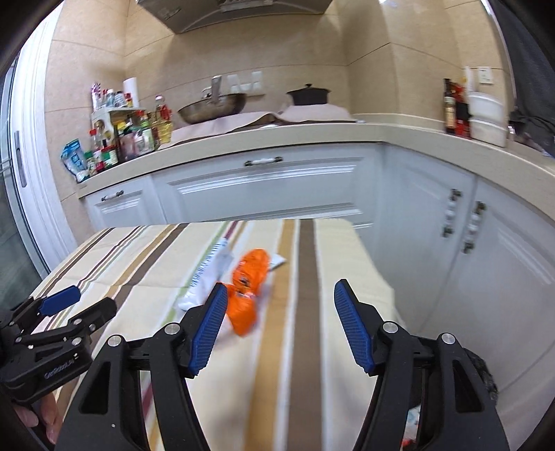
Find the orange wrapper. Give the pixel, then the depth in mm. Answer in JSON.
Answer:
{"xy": [248, 288], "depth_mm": 211}

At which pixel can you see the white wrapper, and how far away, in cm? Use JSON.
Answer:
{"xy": [208, 274], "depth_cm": 26.1}

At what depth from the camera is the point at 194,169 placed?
0.624 meters

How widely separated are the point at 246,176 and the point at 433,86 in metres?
0.869

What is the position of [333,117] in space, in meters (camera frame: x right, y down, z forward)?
(0.191, -0.415, 0.669)

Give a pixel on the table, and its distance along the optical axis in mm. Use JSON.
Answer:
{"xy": [352, 266], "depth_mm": 283}

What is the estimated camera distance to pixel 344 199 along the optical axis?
71.9 cm

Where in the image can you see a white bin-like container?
(486, 118)

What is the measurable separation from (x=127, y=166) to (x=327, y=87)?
1070 millimetres

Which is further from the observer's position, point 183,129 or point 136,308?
point 183,129

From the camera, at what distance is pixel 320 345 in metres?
0.184

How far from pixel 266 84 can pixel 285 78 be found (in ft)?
0.364

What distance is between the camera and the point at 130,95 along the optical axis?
74.1 cm

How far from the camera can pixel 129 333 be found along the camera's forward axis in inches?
7.85

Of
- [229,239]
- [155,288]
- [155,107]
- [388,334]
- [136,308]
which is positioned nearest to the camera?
[388,334]

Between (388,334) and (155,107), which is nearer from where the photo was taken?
(388,334)

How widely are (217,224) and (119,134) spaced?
648 millimetres

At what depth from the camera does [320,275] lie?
10.79 inches

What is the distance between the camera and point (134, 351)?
6.2cm

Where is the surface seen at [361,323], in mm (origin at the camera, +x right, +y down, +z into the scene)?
(34, 38, 79)

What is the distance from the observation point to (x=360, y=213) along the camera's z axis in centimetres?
75.5
